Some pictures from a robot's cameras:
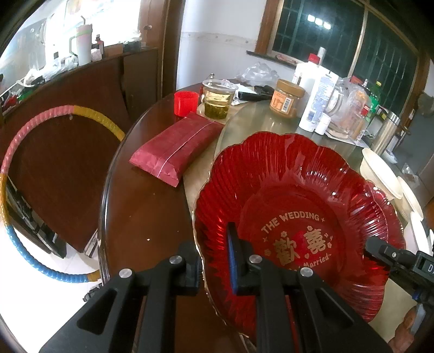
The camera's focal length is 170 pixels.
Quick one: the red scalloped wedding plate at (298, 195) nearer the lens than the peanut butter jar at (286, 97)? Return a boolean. True
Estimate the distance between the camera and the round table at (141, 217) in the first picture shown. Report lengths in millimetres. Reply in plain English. It's 175 mm away.
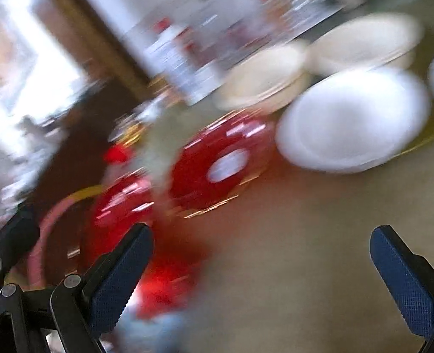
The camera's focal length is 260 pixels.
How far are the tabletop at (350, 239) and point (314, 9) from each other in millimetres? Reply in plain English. Roughly 584 mm.
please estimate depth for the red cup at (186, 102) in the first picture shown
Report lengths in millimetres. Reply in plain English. Looks like 313 mm.
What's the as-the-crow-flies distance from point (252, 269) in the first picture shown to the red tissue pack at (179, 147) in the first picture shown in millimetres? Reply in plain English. Around 201 mm.
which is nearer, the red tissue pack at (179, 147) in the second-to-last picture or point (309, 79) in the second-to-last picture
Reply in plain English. Should be the red tissue pack at (179, 147) in the second-to-last picture.
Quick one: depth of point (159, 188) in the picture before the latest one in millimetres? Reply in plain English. 205 mm from the camera.
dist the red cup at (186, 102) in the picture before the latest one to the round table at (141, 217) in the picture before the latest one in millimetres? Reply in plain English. I get 250 mm.
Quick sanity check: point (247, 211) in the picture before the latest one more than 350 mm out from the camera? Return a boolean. False
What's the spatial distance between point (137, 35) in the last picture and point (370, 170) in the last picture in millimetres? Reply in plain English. It comes to 2043 mm.
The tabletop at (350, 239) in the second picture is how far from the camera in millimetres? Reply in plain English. 218 mm or so.
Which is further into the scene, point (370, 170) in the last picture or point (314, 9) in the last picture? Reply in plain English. Point (314, 9) in the last picture sits farther back.
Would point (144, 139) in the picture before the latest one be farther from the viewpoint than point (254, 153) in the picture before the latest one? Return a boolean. True
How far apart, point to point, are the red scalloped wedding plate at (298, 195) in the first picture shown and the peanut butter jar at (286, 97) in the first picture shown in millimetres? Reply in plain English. Somewhere around 254 mm.
